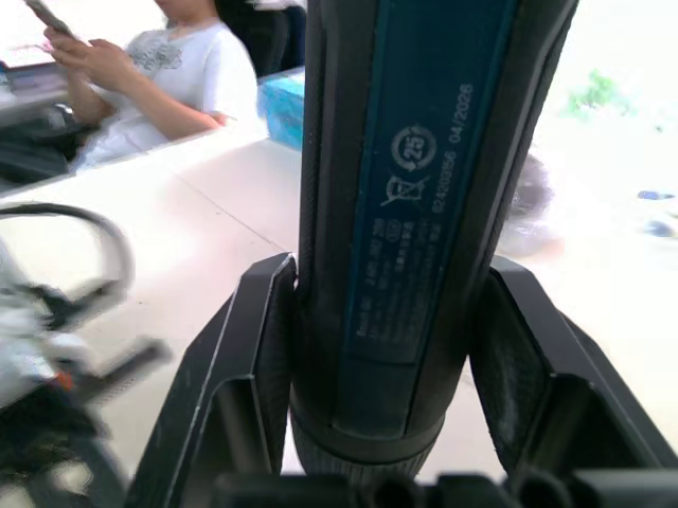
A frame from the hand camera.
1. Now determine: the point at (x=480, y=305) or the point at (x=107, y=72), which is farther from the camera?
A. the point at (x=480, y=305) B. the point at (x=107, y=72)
B.
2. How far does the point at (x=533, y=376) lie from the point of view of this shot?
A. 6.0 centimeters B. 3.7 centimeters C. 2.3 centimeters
A.
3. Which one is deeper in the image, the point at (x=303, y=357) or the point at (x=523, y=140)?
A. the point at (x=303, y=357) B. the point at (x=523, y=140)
A.
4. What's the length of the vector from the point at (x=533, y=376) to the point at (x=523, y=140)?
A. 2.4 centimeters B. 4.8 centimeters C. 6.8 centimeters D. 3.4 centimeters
D.
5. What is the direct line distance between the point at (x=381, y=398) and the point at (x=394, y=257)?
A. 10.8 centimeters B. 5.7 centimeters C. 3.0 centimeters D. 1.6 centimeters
C.
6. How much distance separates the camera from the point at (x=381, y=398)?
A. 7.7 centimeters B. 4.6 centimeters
A.
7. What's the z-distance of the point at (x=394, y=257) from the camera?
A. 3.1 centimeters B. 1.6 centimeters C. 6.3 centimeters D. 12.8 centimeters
C.
